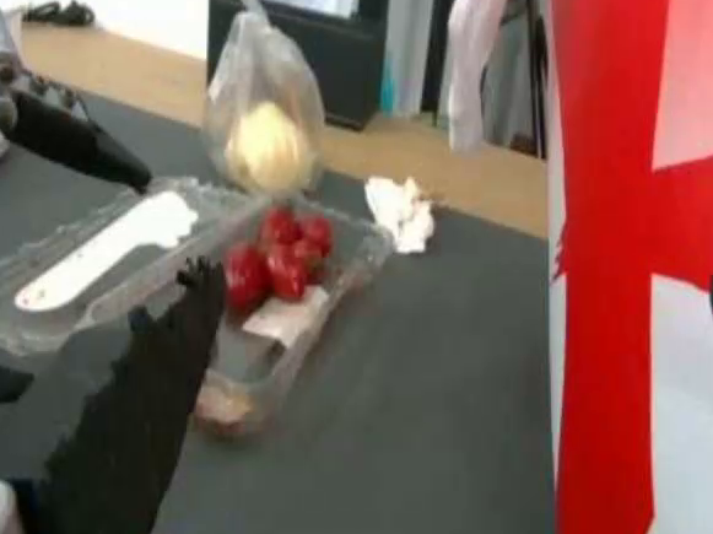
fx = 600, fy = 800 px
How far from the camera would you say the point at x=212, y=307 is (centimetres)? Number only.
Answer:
12.0
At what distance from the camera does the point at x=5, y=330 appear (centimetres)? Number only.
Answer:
34.0
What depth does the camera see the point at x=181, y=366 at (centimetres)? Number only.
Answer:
10.5
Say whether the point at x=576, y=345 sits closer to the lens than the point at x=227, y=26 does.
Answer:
yes
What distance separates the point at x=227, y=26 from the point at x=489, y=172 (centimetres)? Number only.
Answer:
33.7
